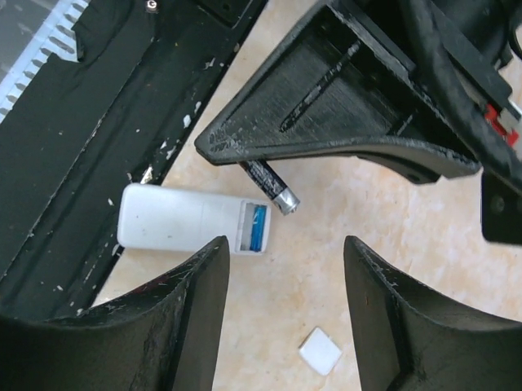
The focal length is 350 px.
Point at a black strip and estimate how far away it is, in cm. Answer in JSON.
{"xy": [48, 147], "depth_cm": 26.9}
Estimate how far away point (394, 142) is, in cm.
14.9
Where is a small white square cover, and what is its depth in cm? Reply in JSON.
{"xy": [320, 352], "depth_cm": 38.6}
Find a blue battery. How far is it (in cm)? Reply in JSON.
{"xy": [256, 226], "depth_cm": 34.0}
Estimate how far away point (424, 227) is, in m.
0.45
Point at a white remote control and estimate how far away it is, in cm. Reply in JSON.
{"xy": [179, 220], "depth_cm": 30.3}
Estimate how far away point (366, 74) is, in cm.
15.4
